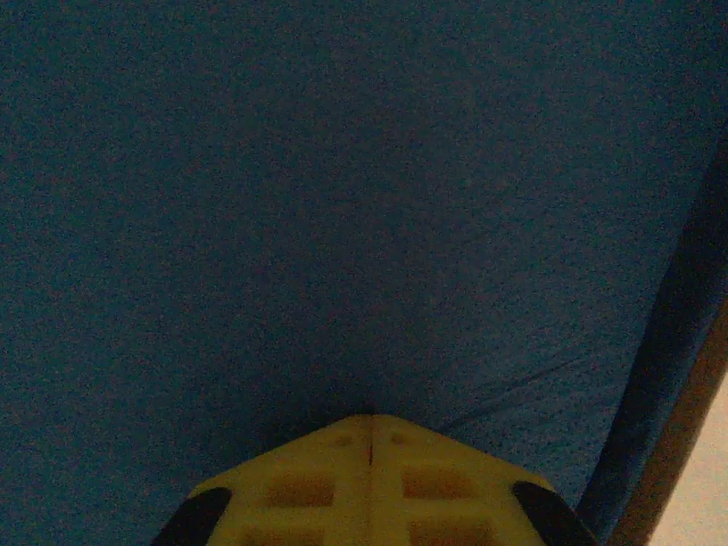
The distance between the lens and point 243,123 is 77 millimetres.
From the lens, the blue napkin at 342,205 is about 81 millimetres away.
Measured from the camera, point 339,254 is 83 millimetres away.
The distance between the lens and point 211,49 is 74 millimetres.
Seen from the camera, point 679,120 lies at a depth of 82 millimetres.
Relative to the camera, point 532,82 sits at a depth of 79 millimetres.
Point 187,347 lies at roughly 85 millimetres from the camera.
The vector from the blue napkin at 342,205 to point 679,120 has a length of 64 millimetres.
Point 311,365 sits 88 millimetres from the camera.
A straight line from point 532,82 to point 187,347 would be 80 millimetres long.
